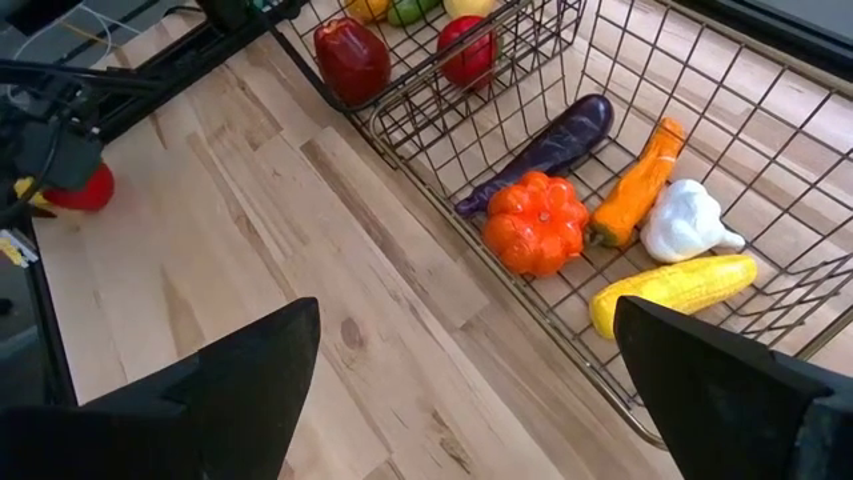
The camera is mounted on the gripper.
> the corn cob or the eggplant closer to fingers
corn cob
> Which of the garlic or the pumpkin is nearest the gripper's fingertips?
pumpkin
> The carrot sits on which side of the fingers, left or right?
right
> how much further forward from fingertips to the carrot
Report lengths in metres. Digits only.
0.241
